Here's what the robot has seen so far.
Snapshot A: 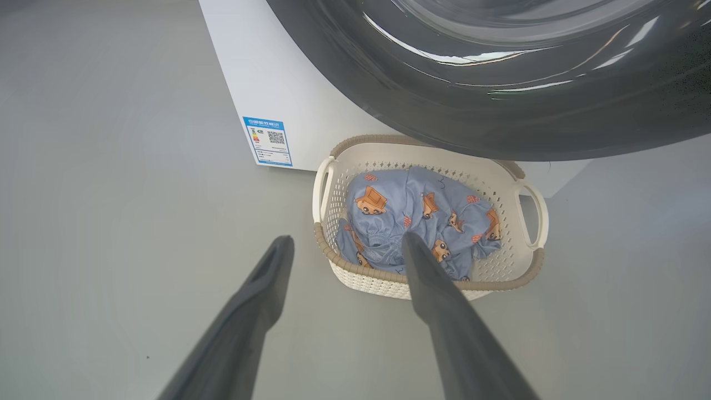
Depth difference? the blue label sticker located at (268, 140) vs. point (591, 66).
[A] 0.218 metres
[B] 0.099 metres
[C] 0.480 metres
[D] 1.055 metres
A

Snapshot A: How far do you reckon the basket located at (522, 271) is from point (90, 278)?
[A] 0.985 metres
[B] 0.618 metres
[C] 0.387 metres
B

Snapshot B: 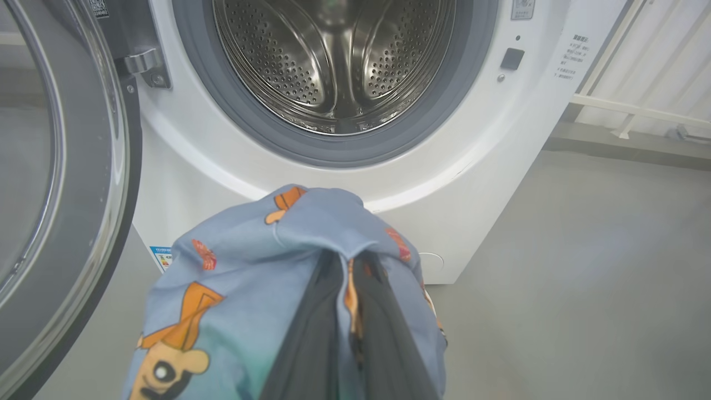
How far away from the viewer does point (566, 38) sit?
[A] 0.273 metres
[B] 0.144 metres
A

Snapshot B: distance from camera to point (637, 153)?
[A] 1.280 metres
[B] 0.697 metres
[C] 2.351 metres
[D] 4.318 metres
A

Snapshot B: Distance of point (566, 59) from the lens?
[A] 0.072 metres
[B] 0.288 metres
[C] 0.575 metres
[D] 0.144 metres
B

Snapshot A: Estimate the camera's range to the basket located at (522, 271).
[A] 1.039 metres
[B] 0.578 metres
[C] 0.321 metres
C

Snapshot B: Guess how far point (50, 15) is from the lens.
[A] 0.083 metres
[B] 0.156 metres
B

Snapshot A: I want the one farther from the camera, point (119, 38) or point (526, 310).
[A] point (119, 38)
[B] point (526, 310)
A

